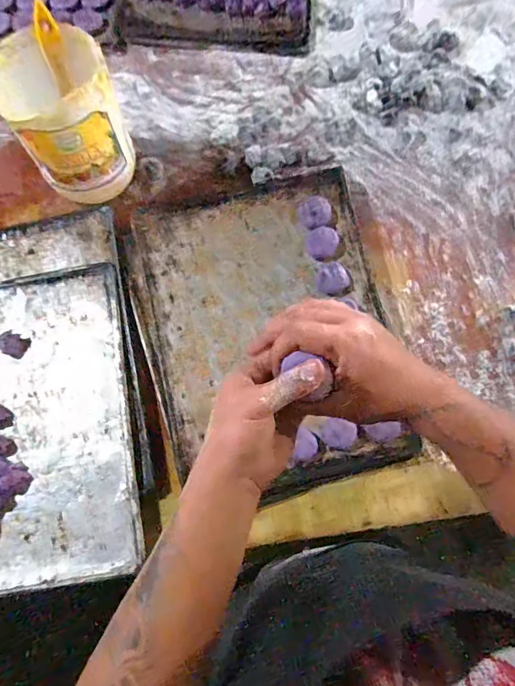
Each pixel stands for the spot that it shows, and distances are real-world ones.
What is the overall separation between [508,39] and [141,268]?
0.779 m

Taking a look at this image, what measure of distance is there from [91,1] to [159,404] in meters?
0.735

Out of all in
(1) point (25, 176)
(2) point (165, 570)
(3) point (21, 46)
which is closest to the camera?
(2) point (165, 570)

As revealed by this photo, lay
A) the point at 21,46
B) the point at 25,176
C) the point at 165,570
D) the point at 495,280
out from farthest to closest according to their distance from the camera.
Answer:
the point at 25,176 → the point at 495,280 → the point at 21,46 → the point at 165,570

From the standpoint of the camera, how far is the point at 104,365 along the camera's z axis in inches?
24.30

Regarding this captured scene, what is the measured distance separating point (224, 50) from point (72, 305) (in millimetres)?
529

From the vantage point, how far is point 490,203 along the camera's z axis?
73.9 centimetres

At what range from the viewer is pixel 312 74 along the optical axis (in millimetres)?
813

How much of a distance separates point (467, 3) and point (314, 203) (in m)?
0.551

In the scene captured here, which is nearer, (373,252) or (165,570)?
(165,570)

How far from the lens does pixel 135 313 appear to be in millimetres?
645

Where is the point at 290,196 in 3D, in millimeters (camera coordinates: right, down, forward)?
(50, -217, 692)

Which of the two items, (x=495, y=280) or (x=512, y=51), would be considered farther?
(x=512, y=51)

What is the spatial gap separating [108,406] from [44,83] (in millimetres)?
441

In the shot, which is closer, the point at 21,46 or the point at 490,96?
the point at 21,46

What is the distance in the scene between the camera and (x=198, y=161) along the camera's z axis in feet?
2.503

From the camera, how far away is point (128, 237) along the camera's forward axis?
67.8cm

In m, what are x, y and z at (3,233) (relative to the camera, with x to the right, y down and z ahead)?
(-0.398, -0.165, 0.704)

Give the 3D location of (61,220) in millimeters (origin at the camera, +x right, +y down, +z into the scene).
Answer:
(-309, -185, 709)

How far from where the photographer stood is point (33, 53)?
624 millimetres

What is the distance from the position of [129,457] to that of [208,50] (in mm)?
716

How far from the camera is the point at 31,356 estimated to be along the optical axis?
2.079 ft

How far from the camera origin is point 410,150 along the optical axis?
76.6 cm
